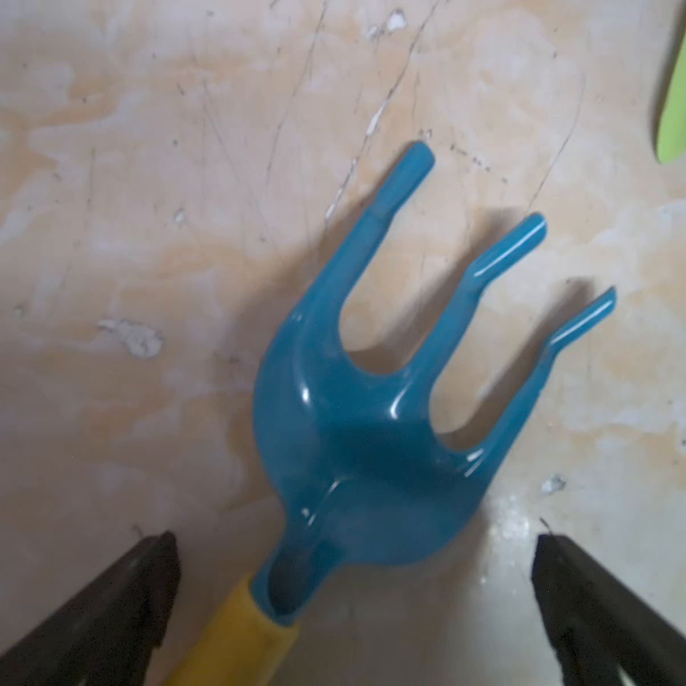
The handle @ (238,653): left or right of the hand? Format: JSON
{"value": "left"}
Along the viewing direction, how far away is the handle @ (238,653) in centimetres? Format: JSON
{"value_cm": 8.4}
